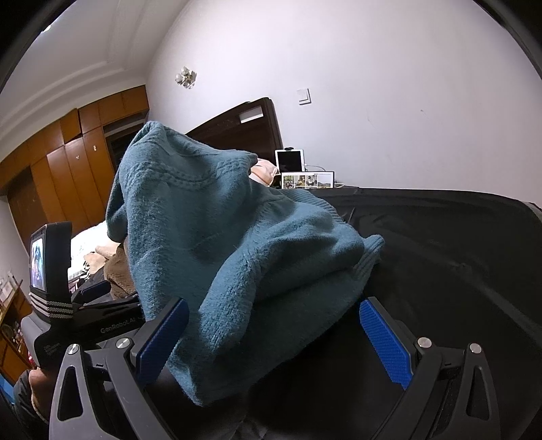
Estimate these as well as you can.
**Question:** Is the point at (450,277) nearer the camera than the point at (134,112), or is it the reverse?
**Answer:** The point at (450,277)

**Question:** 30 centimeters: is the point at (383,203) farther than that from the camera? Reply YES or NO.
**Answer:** YES

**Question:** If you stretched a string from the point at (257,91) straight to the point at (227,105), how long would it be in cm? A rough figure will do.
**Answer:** Roughly 35 centimeters

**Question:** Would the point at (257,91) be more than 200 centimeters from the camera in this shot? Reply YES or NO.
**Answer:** NO

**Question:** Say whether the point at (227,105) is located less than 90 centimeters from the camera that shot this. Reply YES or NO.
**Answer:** NO

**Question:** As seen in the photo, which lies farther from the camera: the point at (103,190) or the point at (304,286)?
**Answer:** The point at (103,190)

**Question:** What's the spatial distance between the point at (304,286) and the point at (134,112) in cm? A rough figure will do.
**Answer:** Roughly 351 centimeters

